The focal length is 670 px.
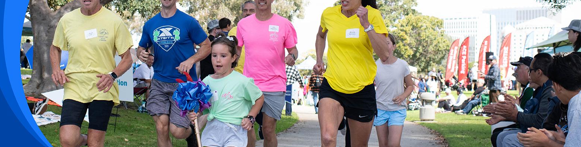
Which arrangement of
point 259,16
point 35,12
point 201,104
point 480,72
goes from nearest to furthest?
point 201,104
point 259,16
point 35,12
point 480,72

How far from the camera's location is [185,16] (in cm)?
666

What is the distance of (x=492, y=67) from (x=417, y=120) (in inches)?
109

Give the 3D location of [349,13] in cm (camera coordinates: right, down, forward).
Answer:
(53, -54, 603)

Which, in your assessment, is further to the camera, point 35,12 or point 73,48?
point 35,12

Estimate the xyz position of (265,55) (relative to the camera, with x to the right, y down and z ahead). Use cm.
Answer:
(-25, -19, 691)

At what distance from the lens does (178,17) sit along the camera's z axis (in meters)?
6.63

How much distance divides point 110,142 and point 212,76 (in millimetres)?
4852

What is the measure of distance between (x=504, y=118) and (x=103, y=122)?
3690 millimetres

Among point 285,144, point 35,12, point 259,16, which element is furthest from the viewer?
point 35,12

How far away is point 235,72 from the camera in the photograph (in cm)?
571

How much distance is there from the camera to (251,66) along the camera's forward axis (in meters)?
6.97

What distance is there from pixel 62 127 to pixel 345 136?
3.92 metres

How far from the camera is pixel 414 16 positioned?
2524 inches

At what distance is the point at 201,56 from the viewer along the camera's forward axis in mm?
6473

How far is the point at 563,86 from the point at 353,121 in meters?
2.09

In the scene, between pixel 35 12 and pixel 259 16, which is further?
pixel 35 12

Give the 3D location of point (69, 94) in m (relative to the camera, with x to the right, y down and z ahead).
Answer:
(-1.91, 0.18, 5.82)

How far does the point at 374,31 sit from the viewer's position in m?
5.68

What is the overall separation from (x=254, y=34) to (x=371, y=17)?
61.0 inches

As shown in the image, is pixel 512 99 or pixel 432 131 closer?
pixel 512 99

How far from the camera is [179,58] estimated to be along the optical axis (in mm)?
6623

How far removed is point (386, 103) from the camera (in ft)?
25.7
